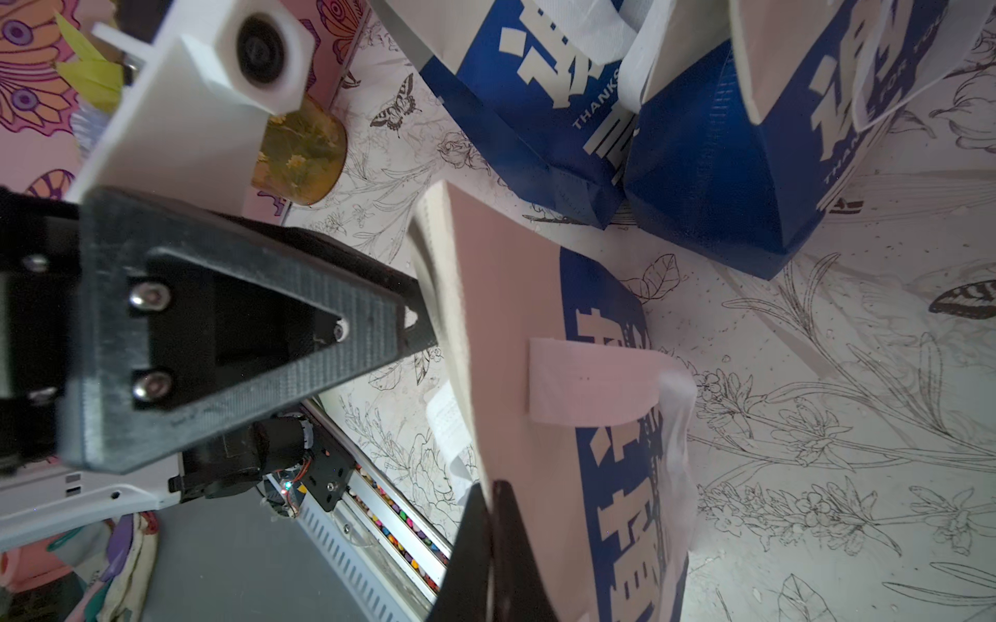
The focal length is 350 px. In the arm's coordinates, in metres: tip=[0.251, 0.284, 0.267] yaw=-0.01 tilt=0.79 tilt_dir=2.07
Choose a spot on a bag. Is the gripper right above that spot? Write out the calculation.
Bag: at (631, 480)
Going straight down, the gripper lands at: (615, 419)
Error right in the image ~ 0.027 m
Error up in the image ~ -0.010 m
Image right, in the arm's axes = (cos(yaw), sin(yaw)) = (cos(-0.01), sin(-0.01)) = (1.000, -0.010)
Image up, in the arm's axes = (-sin(yaw), cos(yaw)) = (0.010, 1.000)
Move = error right * image right + error up * image up = 0.027 * (1.000, -0.010) + (-0.010) * (0.010, 1.000) = (0.027, -0.010) m
Goal = tip + move = (0.251, 0.284) + (0.027, -0.010) = (0.278, 0.274) m
Length of the move = sqrt(0.027**2 + (-0.010)**2) = 0.029 m
Lined up (within 0.02 m)? 0.029 >= 0.02, so no
